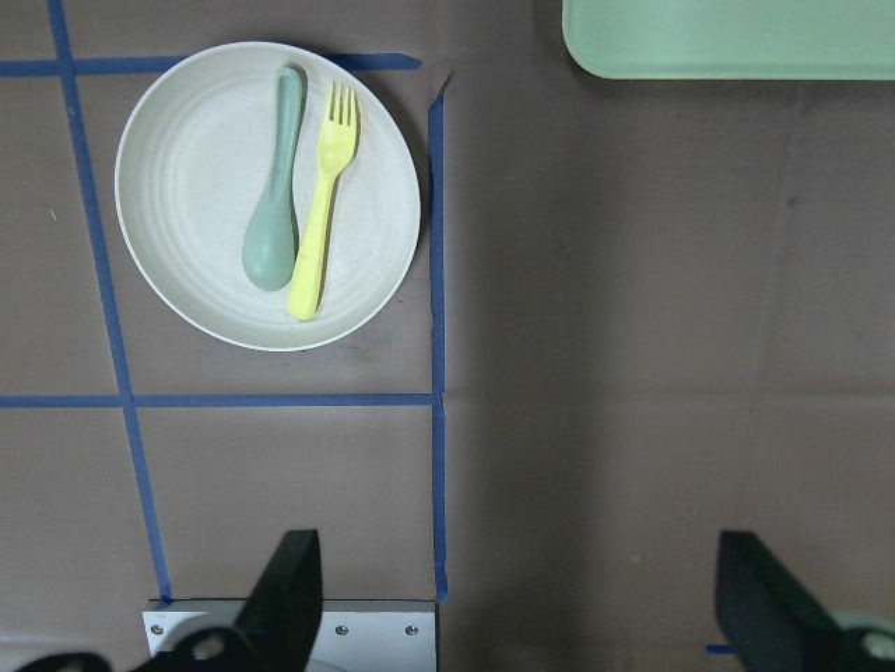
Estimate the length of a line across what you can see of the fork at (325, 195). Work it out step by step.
Physical size ~ 16.2 cm
Edge pixels: (300, 318), (349, 87)
Size in the image = sqrt((349 - 300)**2 + (318 - 87)**2) = 236 px
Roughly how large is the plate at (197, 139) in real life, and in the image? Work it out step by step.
Physical size ~ 20.4 cm
Edge pixels: (196, 54), (337, 337)
Size in the image = sqrt((337 - 196)**2 + (337 - 54)**2) = 316 px
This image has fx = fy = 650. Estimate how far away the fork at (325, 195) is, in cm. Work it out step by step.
Distance = focal length * physical size / size in the image = 650 * 16.2 / 236 = 44.6 cm
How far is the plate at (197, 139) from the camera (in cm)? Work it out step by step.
Distance = focal length * physical size / size in the image = 650 * 20.4 / 316 = 42.0 cm
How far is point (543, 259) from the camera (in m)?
0.47
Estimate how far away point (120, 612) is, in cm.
56.9
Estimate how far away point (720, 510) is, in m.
0.53
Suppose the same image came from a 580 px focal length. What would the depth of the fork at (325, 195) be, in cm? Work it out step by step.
Distance = focal length * physical size / size in the image = 580 * 16.2 / 236 = 39.8 cm
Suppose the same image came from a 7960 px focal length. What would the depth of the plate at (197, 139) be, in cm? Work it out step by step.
Distance = focal length * physical size / size in the image = 7960 * 20.4 / 316 = 513.9 cm
